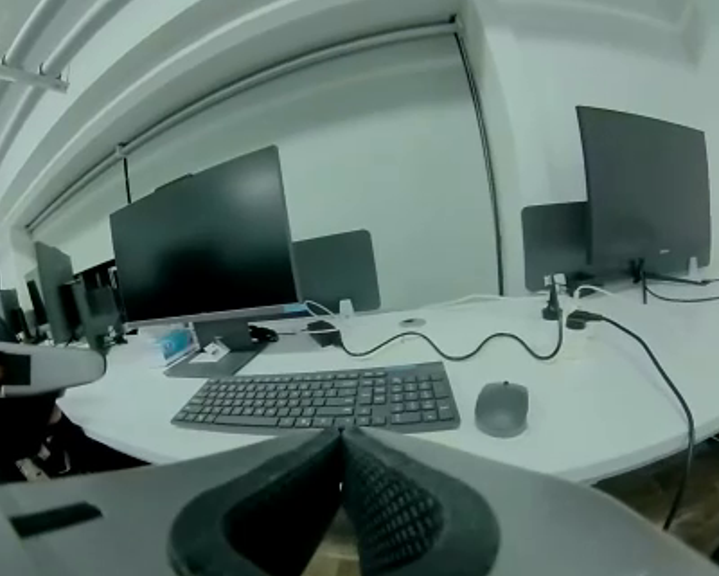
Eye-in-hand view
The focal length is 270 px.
### Where along the depth axis is the keyboard located at (x=322, y=396), counting from the camera? Answer in a sentence.
The distance from the camera to the keyboard located at (x=322, y=396) is 36.6 cm.

### Which lies at the greater depth: the point at (x=306, y=387) or the mouse located at (x=500, y=409)? Answer in a sentence.
Of the point at (x=306, y=387) and the mouse located at (x=500, y=409), the one sitting further away is the point at (x=306, y=387).

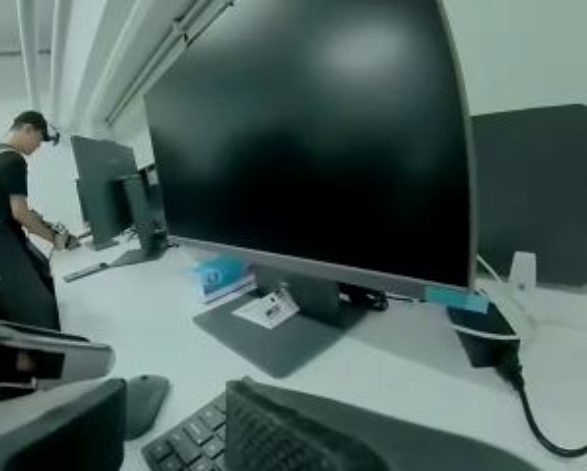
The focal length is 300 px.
### Where along the depth axis is the keyboard located at (x=189, y=466), counting from the camera? Answer in a sentence.
The distance from the camera to the keyboard located at (x=189, y=466) is 19.8 cm.

### Which lies at the greater depth: the point at (x=36, y=305) or the point at (x=356, y=381)? Answer in a sentence.
Of the point at (x=36, y=305) and the point at (x=356, y=381), the one sitting further away is the point at (x=36, y=305).

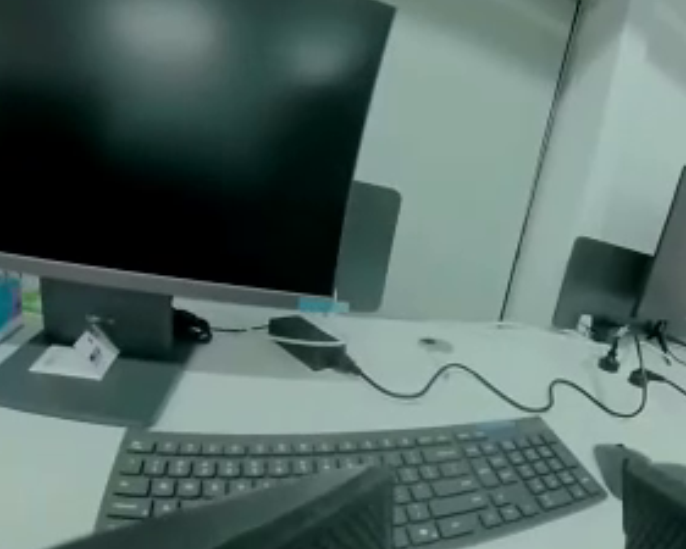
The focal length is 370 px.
### Where along the depth axis is the point at (x=645, y=477), counting from the camera? Answer in a sentence.
The distance from the camera to the point at (x=645, y=477) is 5.6 cm.

### Which lies at the greater depth: the point at (x=557, y=203) or the point at (x=609, y=369)? Answer in a sentence.
Of the point at (x=557, y=203) and the point at (x=609, y=369), the one sitting further away is the point at (x=557, y=203).

